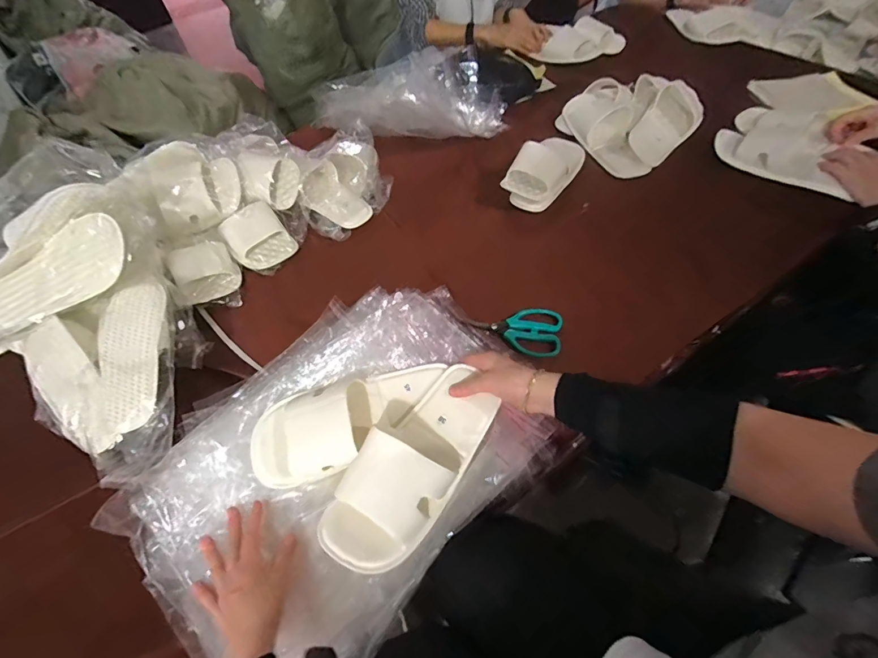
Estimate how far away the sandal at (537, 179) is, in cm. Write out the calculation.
Edge pixels: (567, 139), (520, 209)
Actual size ≈ 16.7 cm
Size in the image = √((567 − 520)² + (209 − 139)²) = 84 px
Focal length ≈ 400 px
Distance = focal length × actual size / size in the image = 400 × 16.7 / 84 = 79.5 cm
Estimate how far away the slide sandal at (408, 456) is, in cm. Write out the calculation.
Edge pixels: (471, 366), (348, 569)
Actual size ≈ 28.4 cm
Size in the image = √((471 − 348)² + (569 − 366)²) = 237 px
Distance = focal length × actual size / size in the image = 400 × 28.4 / 237 = 47.9 cm
